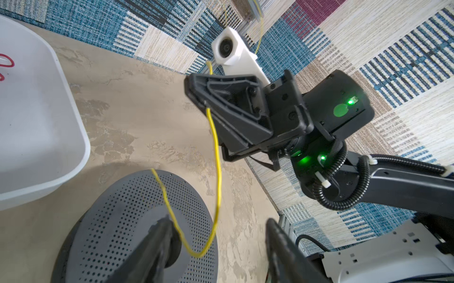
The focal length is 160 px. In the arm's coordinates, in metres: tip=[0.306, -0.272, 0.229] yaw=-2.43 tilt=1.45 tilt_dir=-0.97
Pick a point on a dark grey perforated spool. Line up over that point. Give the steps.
Dark grey perforated spool: pixel (119, 219)
Where the gripper would land: below the image
Offset right in the image ~ -0.024 m
Offset up in the image ~ 0.054 m
Image right, in the arm's axes = (cos(yaw), sin(yaw)) = (cos(-2.43), sin(-2.43)) = (-0.757, -0.653)
Image up, in the arm's axes = (-sin(yaw), cos(yaw)) = (0.653, -0.757)
Move = offset right * image right + offset up * image up = -0.024 * (-0.757, -0.653) + 0.054 * (0.653, -0.757) = (0.053, -0.025) m
Target = tip + move = (0.306, -0.272) + (0.053, -0.025) = (0.359, -0.297) m
Distance to move = sqrt(0.053**2 + (-0.025)**2) = 0.059 m
Lined up before the move (within 0.02 m)? 0.059 >= 0.02, so no
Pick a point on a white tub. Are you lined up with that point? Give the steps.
White tub: pixel (45, 143)
Where the gripper would land: below the image
Offset right in the image ~ -0.149 m
Offset up in the image ~ 0.135 m
Image right, in the arm's axes = (cos(yaw), sin(yaw)) = (cos(-2.43), sin(-2.43)) = (-0.757, -0.653)
Image up, in the arm's axes = (-sin(yaw), cos(yaw)) = (0.653, -0.757)
Move = offset right * image right + offset up * image up = -0.149 * (-0.757, -0.653) + 0.135 * (0.653, -0.757) = (0.201, -0.005) m
Target = tip + move = (0.306, -0.272) + (0.201, -0.005) = (0.507, -0.277) m
Distance to move = sqrt(0.201**2 + (-0.005)**2) = 0.201 m
Lined up (within 0.02 m)? 0.201 >= 0.02, so no
